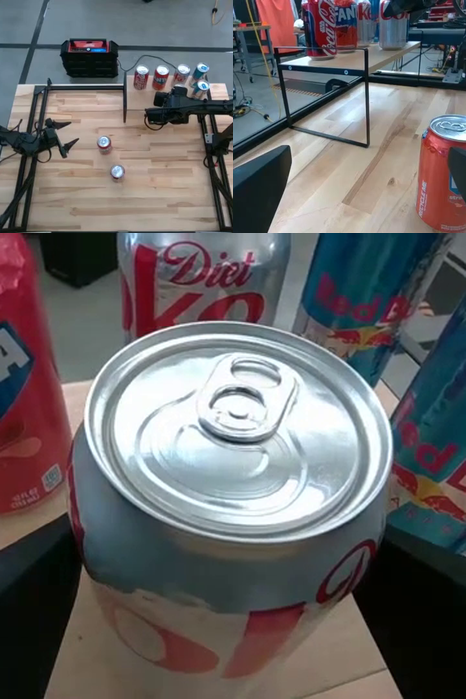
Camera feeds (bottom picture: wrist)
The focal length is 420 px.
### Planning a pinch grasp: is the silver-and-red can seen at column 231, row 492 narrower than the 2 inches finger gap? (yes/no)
no

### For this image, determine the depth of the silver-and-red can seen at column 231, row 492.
~2.9 inches

